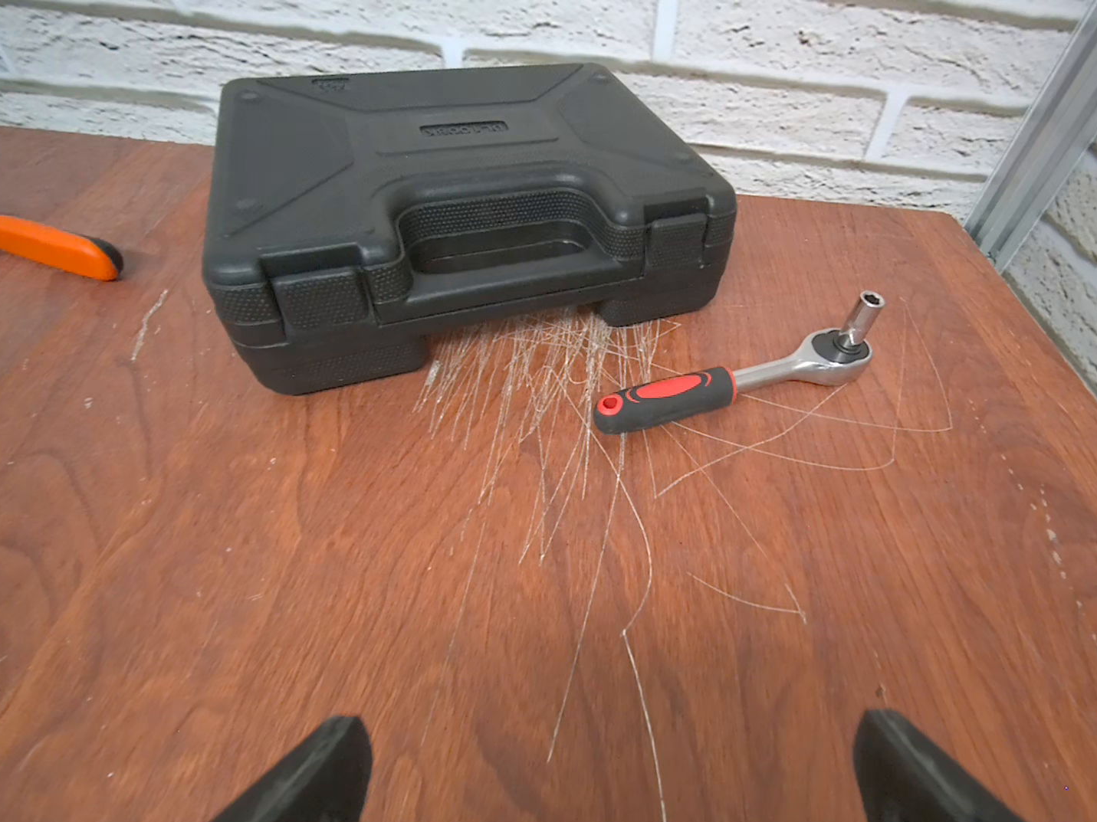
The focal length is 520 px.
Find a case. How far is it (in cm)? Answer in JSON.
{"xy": [422, 202], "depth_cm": 21.9}
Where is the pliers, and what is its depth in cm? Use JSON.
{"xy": [80, 253], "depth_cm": 25.6}
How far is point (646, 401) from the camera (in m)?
0.22
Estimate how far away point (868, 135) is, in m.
0.40
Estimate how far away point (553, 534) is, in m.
0.19
